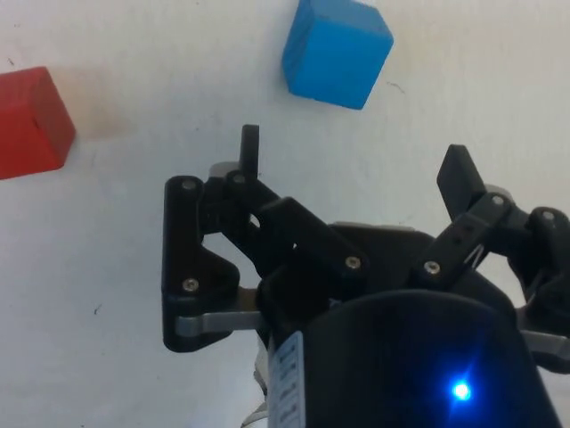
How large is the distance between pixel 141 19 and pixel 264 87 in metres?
0.09

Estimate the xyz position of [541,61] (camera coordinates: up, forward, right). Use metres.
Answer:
(0.117, 0.393, 0.183)

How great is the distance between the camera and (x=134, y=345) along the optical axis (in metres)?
0.56

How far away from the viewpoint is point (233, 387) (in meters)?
0.63

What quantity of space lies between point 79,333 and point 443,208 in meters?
0.37

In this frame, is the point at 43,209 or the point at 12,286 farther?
the point at 12,286

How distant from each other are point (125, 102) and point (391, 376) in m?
0.32

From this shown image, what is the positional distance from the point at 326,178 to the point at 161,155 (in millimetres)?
131

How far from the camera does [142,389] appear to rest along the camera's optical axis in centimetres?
60.9

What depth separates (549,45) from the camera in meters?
0.39

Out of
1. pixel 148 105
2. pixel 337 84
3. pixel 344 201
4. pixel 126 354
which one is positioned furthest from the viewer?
pixel 126 354

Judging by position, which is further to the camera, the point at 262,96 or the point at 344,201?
the point at 344,201

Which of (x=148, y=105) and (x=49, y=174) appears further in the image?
(x=49, y=174)

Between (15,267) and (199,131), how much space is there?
0.688ft

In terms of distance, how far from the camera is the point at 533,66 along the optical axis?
395 mm

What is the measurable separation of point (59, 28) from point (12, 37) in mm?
31

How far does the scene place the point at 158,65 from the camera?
0.36 metres

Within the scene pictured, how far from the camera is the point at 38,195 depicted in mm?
422

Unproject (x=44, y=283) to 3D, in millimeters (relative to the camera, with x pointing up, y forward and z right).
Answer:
(-53, 484, -215)

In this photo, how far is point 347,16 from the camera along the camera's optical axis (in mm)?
318

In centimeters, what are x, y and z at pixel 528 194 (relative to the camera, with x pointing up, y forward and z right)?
(2.5, 47.7, 21.1)

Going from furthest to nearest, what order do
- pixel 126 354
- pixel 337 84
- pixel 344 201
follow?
pixel 126 354, pixel 344 201, pixel 337 84

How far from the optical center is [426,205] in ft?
1.55
